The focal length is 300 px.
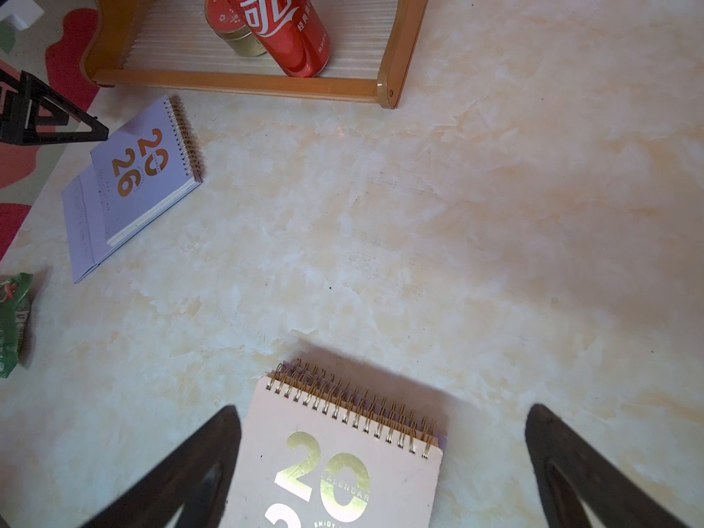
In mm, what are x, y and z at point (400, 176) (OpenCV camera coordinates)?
(50, -82, 291)

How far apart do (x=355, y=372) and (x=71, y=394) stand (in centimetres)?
34.4

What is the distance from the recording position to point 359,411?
0.23 meters

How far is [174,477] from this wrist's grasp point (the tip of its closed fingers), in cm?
5.5

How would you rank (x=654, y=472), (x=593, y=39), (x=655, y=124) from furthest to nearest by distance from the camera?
(x=593, y=39) > (x=655, y=124) > (x=654, y=472)

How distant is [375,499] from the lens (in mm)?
205

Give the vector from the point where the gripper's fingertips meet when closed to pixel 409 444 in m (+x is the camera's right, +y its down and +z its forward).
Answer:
(0.031, 0.068, 0.108)

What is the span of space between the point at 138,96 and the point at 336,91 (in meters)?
0.35

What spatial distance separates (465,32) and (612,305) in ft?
0.94

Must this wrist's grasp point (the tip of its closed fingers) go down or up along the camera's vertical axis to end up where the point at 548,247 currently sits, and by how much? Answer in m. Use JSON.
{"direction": "up", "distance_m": 0.061}

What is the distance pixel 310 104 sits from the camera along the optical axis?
0.35 meters

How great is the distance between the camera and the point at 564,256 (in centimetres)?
22.4

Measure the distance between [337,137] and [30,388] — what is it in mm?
464

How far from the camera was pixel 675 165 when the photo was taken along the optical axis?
0.21m

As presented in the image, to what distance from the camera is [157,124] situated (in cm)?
41.6

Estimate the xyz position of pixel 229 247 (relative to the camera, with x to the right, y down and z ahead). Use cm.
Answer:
(-13.5, -1.8, 34.4)

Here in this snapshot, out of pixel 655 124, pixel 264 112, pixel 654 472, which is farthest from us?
pixel 264 112

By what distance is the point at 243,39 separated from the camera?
36.6cm

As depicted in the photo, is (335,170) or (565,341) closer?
(565,341)

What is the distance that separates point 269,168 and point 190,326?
18.4cm

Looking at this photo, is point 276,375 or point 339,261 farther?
point 339,261

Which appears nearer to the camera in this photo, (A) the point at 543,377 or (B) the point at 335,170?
(A) the point at 543,377

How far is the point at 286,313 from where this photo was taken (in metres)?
0.30

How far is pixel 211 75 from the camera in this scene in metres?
0.40

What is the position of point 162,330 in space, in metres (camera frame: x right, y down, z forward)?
(-0.207, 0.068, 0.349)

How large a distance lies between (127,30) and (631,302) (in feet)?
2.44

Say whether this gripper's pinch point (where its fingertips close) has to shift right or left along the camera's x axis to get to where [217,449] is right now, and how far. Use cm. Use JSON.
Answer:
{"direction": "left", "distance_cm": 4.8}
